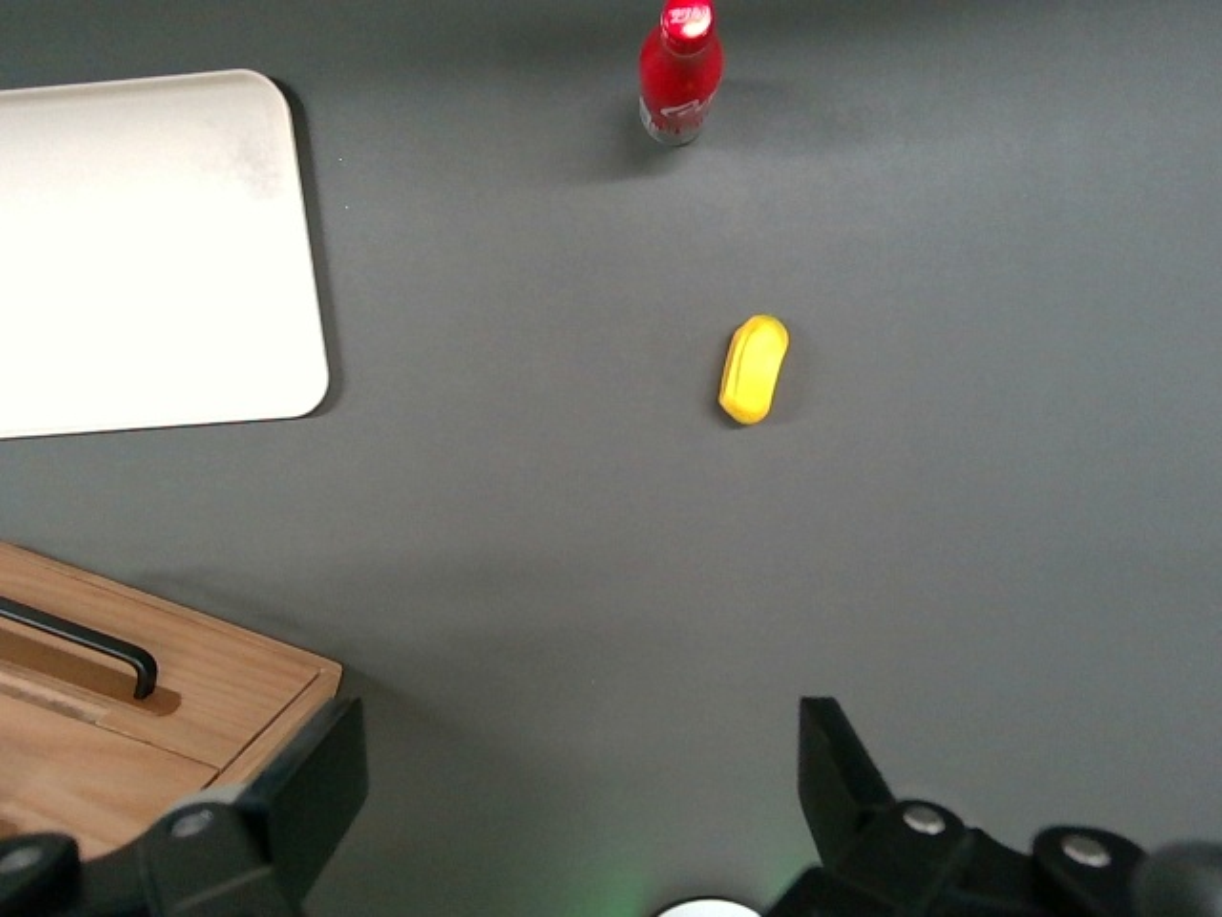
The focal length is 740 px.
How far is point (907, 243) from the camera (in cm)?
57.1
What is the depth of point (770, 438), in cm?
60.2
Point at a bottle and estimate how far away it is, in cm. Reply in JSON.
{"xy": [680, 52], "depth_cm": 41.5}
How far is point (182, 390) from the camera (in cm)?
60.4
